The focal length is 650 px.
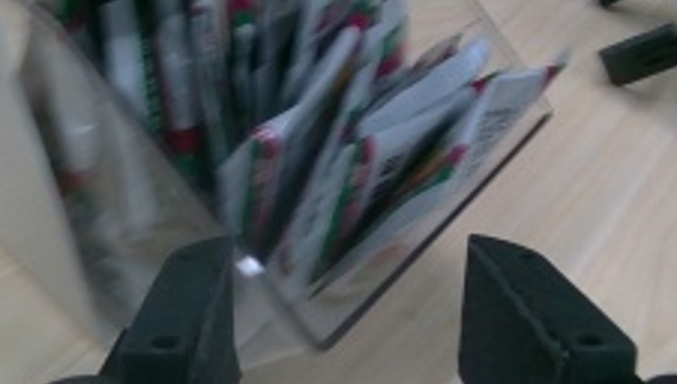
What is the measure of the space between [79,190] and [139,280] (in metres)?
0.032

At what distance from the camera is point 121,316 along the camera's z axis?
205 mm

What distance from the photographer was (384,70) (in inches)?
7.61

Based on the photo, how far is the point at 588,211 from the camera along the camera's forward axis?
0.310 metres

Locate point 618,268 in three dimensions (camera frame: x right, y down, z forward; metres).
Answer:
(0.120, 0.033, 0.287)

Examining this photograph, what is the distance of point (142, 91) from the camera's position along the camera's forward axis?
6.52 inches

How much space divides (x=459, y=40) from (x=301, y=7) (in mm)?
63

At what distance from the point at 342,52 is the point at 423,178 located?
0.125 feet

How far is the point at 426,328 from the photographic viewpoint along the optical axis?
9.60 inches

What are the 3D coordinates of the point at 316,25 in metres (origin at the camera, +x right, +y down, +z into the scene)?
(-0.006, -0.043, 0.175)

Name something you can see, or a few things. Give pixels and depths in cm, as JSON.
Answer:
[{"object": "box", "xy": [298, 115], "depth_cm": 14.9}]

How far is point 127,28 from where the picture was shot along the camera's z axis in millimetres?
158

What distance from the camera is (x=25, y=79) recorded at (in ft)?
0.528

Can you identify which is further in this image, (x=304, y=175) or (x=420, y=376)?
(x=420, y=376)

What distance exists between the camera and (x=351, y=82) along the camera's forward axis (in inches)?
6.83

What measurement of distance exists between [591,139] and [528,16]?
0.396 ft

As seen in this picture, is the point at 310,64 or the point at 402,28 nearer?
the point at 310,64

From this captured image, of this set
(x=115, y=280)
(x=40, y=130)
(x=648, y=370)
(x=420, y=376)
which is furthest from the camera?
(x=648, y=370)
